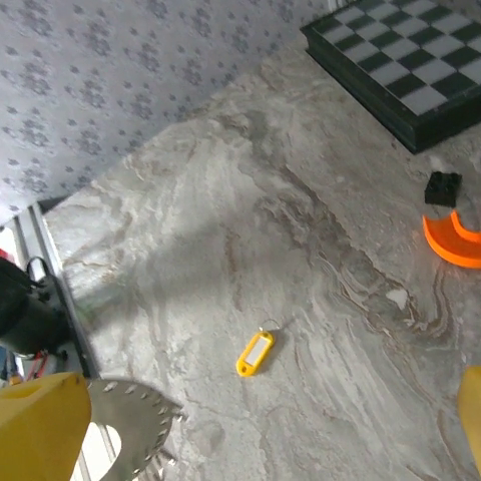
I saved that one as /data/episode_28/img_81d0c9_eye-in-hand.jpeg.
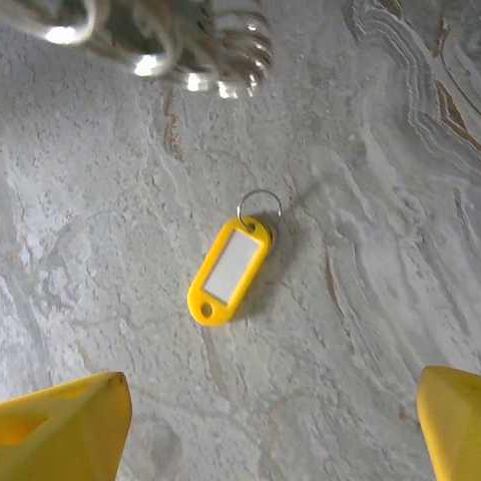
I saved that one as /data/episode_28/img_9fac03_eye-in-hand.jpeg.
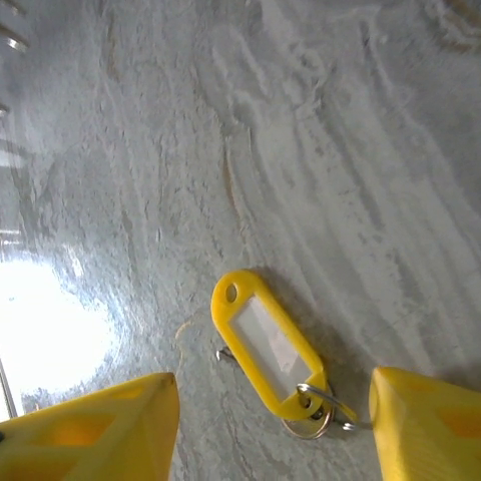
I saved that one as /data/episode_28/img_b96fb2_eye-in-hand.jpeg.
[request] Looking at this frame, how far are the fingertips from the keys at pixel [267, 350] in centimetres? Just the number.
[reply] 2.2
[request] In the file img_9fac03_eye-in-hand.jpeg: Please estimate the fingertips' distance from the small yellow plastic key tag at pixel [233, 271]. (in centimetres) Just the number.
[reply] 7.3
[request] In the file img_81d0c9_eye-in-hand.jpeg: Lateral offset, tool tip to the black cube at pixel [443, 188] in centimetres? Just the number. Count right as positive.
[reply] 18.2
